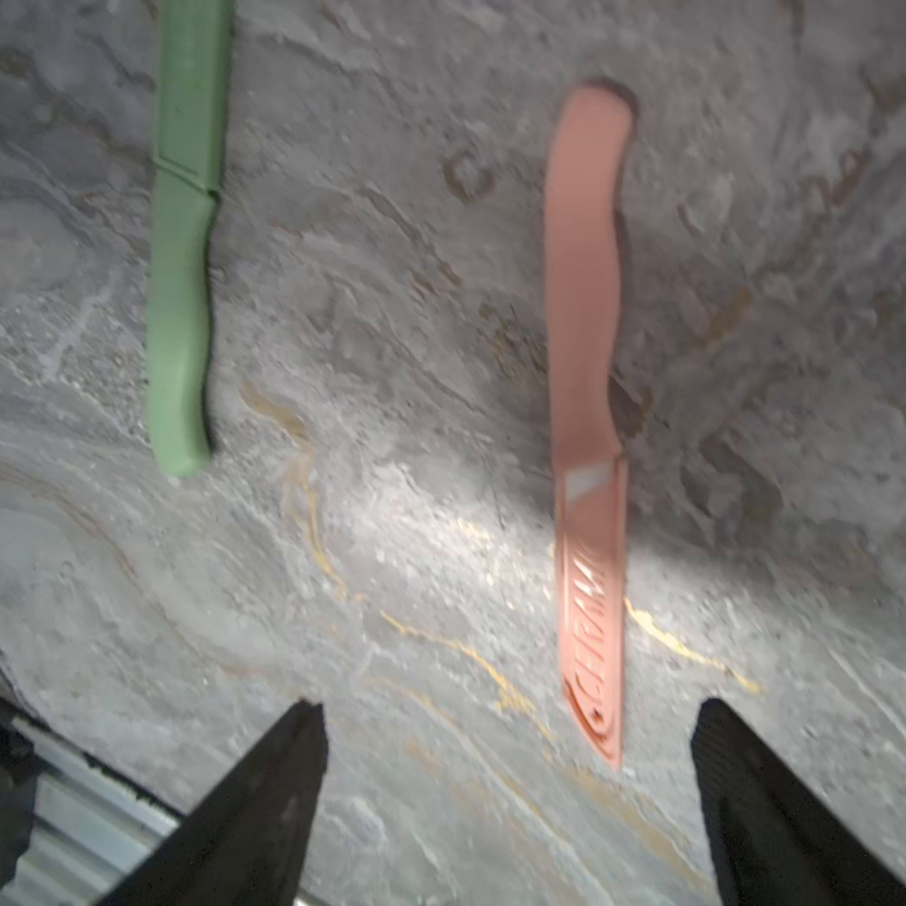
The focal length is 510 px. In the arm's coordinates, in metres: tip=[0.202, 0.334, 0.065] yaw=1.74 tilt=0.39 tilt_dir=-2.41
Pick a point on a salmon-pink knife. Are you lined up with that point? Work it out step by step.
Salmon-pink knife: at (596, 121)
Spot straight below the gripper: (555, 603)
Gap right in the picture ≈ 0.008 m
Gap up in the picture ≈ 0.120 m
Picture right, in the arm's axes = (cos(yaw), sin(yaw)) = (cos(1.74), sin(1.74)) = (-0.168, 0.986)
Picture up, in the arm's axes = (-sin(yaw), cos(yaw)) = (-0.986, -0.168)
Move = gap right · picture right + gap up · picture up = 0.008 · (-0.168, 0.986) + 0.120 · (-0.986, -0.168) = (-0.120, -0.012) m
Goal = tip + move = (0.202, 0.334) + (-0.120, -0.012) = (0.082, 0.322) m
Distance to move = √((-0.120)² + (-0.012)²) = 0.121 m
Lined up (within 0.02 m)? 0.121 ≥ 0.02, so no
